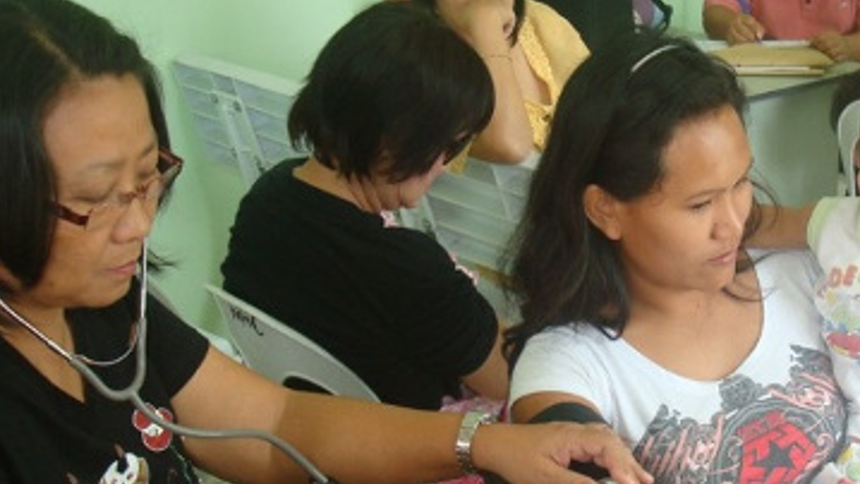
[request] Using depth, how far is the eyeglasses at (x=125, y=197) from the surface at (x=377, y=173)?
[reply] 1.7 ft.
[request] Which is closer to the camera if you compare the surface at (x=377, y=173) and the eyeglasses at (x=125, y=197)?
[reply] The eyeglasses at (x=125, y=197).
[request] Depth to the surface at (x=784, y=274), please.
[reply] 6.4 ft.
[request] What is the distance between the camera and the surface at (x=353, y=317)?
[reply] 7.0 ft.
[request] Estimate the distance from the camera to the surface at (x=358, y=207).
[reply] 7.0 ft.
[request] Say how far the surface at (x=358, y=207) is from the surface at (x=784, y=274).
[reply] 1.5 ft.
